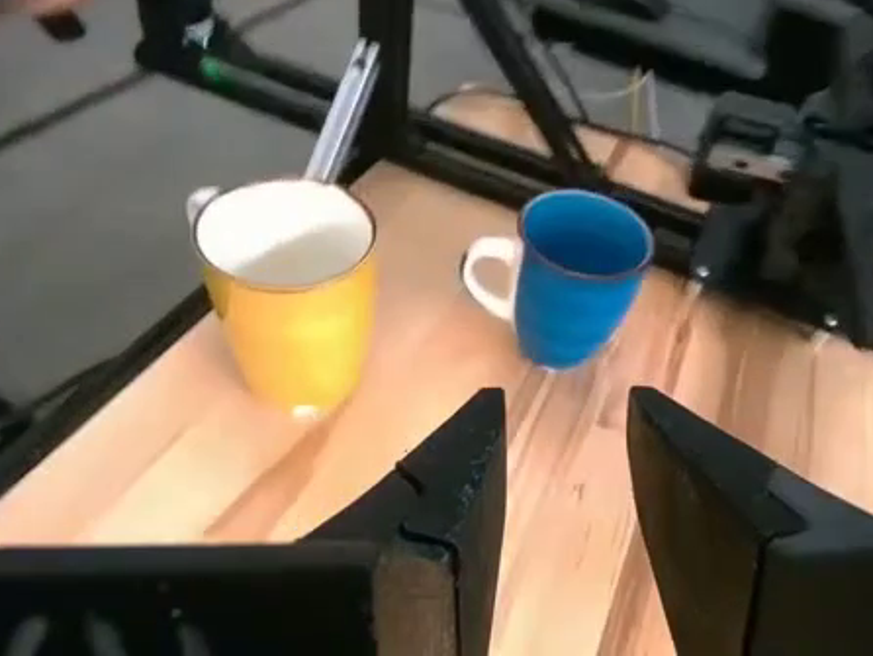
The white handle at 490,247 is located 309 millimeters from the end effector's fingertips.
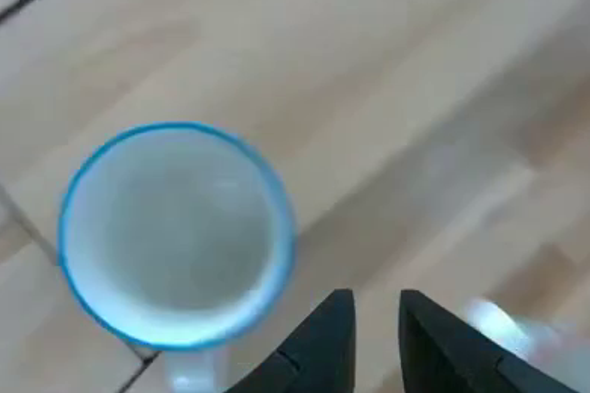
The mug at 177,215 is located 118 millimeters from the end effector's fingertips.
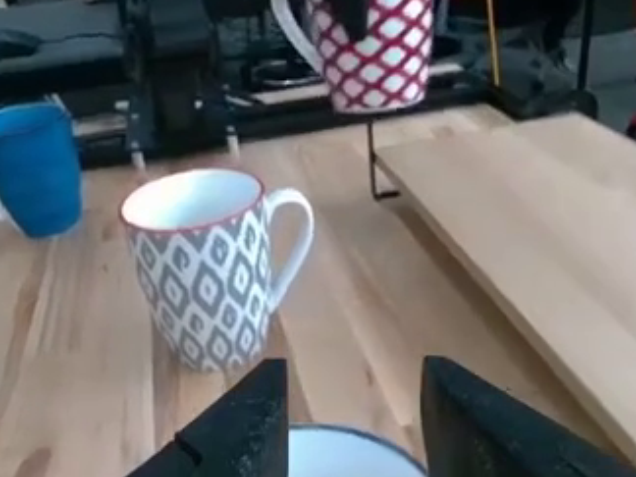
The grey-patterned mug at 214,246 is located 242 millimeters from the end effector's fingertips.
